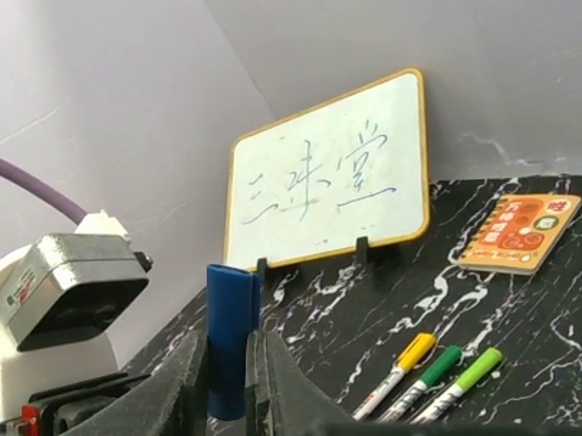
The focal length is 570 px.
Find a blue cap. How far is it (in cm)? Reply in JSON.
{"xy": [230, 304], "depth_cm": 14.3}
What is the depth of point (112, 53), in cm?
77.0
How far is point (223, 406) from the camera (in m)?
0.14
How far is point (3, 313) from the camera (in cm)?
19.9
